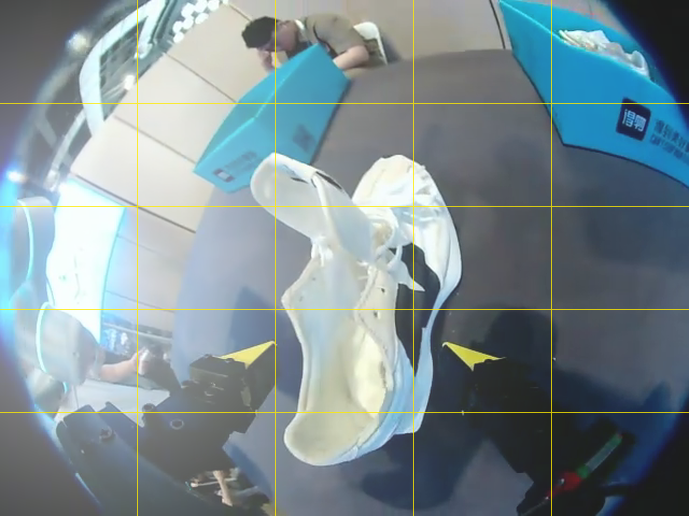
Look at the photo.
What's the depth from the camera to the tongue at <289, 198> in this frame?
Approx. 12 centimeters
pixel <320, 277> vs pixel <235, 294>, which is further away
Pixel <235, 294>
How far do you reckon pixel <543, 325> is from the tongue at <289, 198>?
Approx. 23 centimeters
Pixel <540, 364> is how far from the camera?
Approx. 14 centimeters
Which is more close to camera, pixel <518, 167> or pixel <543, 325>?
Pixel <543, 325>
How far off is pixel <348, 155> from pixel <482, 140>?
Approx. 21 centimeters
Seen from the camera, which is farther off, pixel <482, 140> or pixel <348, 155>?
Pixel <348, 155>
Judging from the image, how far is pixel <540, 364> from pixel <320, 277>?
Approx. 20 centimeters
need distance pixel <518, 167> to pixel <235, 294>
Approx. 50 centimeters
